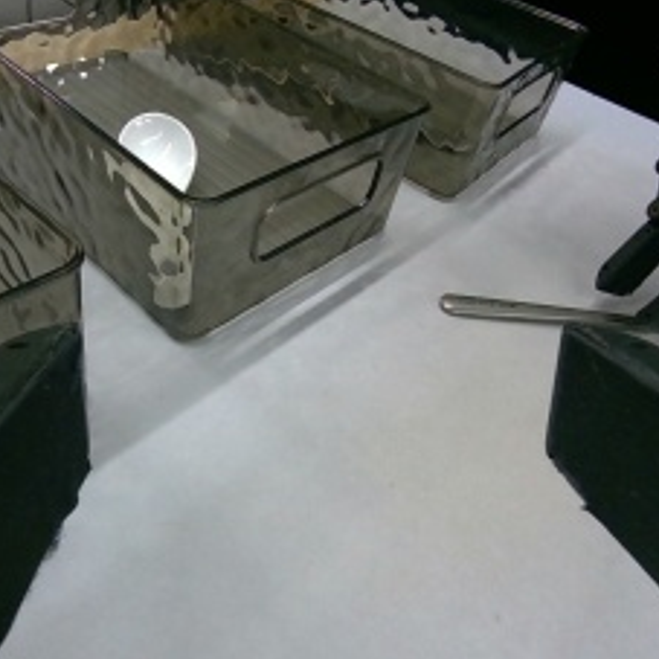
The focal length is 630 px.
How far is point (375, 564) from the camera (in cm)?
21.8
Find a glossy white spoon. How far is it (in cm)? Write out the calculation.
Pixel: (155, 146)
Edges: (132, 119), (194, 167)
Apparent span = sqrt((194 - 132)^2 + (167 - 119)^2) = 78 px
True span: about 4.5 cm
Depth = focal length * true span / apparent span = 630 * 4.5 / 78 = 36.3 cm
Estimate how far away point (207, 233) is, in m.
0.234
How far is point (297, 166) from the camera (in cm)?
24.9
